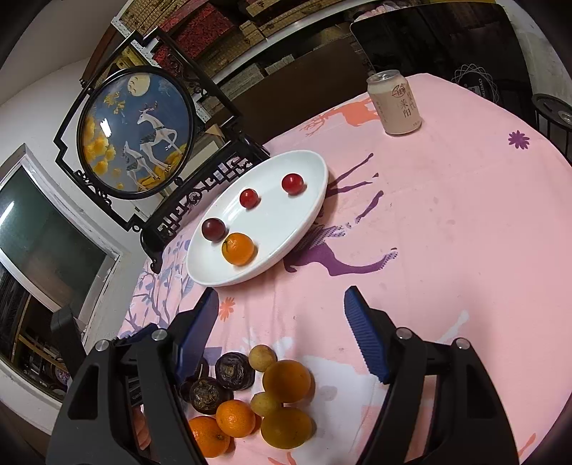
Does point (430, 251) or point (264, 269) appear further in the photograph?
point (264, 269)

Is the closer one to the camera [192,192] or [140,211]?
[192,192]

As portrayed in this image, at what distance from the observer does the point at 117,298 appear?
1.02 meters

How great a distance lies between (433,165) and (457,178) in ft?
0.12

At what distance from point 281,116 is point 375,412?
3.811ft

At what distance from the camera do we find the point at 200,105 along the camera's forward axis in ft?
3.44

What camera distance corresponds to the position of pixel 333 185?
28.6 centimetres

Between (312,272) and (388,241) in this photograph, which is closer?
(388,241)

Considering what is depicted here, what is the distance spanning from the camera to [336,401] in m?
0.12

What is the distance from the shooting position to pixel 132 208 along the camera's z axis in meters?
1.24

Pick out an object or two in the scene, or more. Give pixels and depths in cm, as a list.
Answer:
- can (394, 104): 23.3 cm

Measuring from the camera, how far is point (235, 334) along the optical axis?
8.73 inches

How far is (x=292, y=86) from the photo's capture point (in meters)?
0.89

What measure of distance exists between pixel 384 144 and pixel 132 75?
1.666 feet

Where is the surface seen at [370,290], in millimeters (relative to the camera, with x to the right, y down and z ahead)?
(74, 48, 170)

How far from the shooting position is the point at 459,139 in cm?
19.1

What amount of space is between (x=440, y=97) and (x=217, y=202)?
472 millimetres

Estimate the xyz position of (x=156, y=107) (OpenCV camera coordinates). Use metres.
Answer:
(-0.266, -0.264, 0.349)
